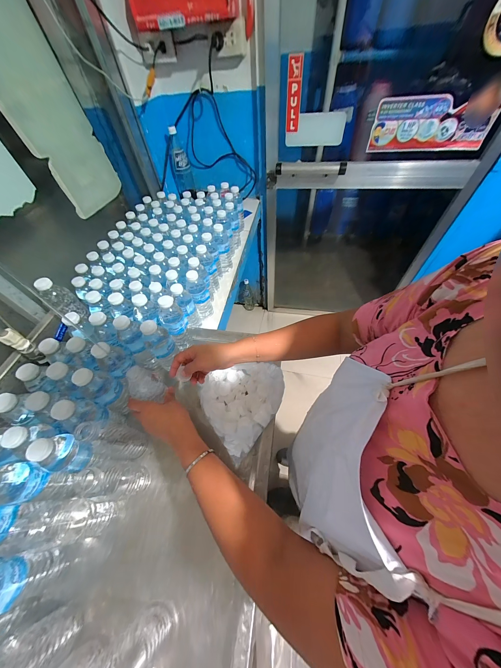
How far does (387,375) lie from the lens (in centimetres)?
24.2

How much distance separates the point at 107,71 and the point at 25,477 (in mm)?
1239

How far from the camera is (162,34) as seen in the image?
75.0 centimetres

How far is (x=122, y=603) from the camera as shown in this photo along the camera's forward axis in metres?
0.374

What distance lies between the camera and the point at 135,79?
0.812 meters

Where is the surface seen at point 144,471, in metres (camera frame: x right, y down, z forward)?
(-0.224, 0.291, 0.466)

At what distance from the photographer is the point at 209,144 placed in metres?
0.992

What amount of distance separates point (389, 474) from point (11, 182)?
914 mm

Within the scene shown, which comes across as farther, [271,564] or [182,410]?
[182,410]

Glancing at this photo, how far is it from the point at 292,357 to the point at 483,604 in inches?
13.47

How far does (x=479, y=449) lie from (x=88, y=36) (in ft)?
4.365

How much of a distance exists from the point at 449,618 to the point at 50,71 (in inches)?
43.24

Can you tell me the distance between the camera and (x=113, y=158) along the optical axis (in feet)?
3.111

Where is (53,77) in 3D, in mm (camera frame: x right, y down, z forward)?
(-495, -644, 552)

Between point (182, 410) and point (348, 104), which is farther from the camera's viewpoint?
point (348, 104)

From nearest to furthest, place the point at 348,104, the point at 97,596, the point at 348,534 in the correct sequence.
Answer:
1. the point at 348,534
2. the point at 97,596
3. the point at 348,104

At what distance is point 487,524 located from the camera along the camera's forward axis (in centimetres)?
12.7

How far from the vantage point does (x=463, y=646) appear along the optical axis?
0.116m

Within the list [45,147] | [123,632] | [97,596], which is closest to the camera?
[123,632]

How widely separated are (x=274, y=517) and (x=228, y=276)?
28.38 inches

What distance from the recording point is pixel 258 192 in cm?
111.0

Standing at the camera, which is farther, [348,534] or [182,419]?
[182,419]

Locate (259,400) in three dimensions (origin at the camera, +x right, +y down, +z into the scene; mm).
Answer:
(20, 148, 488)
